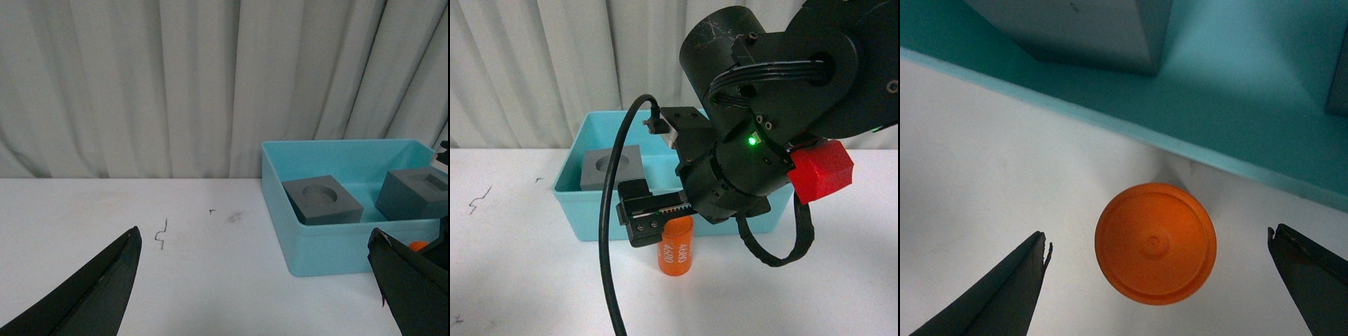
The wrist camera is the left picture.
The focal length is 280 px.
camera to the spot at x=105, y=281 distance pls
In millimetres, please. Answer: 75 millimetres from the camera.
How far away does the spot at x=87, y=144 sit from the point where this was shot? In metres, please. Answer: Its depth is about 0.552 metres.
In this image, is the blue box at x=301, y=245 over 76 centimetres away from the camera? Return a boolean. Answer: false
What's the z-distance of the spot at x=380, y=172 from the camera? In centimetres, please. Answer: 58.0 centimetres or so.
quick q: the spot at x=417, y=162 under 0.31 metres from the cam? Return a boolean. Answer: false
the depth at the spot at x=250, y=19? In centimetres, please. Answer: I'd estimate 41.2 centimetres.
